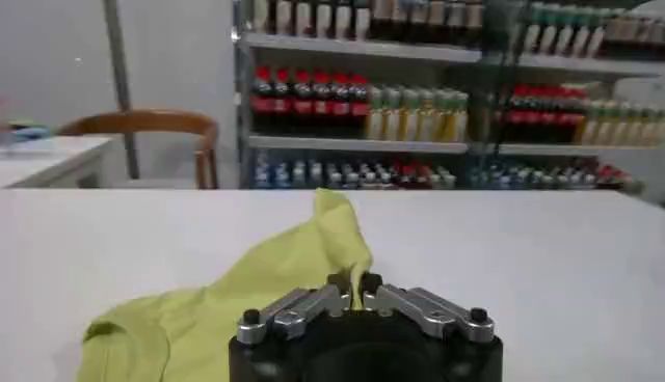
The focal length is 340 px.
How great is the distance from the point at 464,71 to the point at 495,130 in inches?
12.03

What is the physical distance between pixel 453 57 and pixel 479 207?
0.92m

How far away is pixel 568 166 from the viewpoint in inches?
68.54

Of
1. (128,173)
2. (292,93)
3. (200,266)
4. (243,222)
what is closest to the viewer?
(200,266)

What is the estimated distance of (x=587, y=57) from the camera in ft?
4.72

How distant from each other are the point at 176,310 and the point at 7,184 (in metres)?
0.50

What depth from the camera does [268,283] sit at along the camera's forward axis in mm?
325

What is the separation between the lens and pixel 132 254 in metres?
0.40

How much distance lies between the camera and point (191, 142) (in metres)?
1.84

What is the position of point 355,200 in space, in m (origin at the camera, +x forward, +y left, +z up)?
(0.598, -0.039, -0.010)

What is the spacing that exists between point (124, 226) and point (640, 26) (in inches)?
77.88

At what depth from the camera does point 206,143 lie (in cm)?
121.4

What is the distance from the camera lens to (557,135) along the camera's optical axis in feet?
4.98

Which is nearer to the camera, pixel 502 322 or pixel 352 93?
pixel 502 322

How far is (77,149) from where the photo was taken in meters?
0.79

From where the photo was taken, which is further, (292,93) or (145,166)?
(145,166)

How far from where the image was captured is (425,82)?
1.68 m

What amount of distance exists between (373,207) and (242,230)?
0.22 m

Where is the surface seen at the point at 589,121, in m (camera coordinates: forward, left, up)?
(1.504, -1.134, 0.325)

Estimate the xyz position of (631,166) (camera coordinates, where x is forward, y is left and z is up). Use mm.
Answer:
(2046, -1792, 173)

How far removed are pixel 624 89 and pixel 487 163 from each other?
1.15 meters

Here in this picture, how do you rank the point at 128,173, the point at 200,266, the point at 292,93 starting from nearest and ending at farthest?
the point at 200,266 → the point at 292,93 → the point at 128,173
